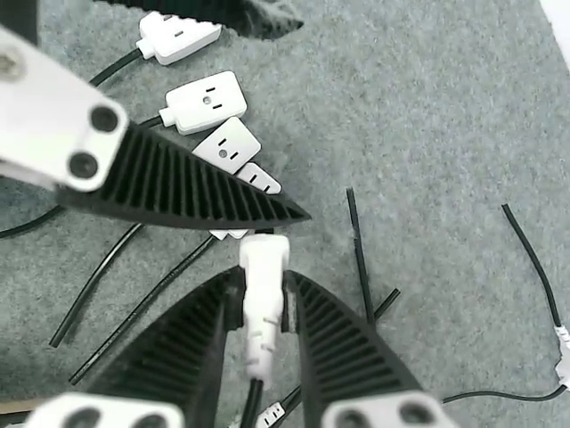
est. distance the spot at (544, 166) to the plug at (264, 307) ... 37.9 cm.
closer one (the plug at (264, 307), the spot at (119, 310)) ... The plug at (264, 307).
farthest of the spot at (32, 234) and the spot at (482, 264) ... The spot at (482, 264).
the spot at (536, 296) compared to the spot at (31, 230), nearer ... The spot at (31, 230).
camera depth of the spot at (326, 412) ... 7.8 cm.
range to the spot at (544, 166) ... 39.2 cm.
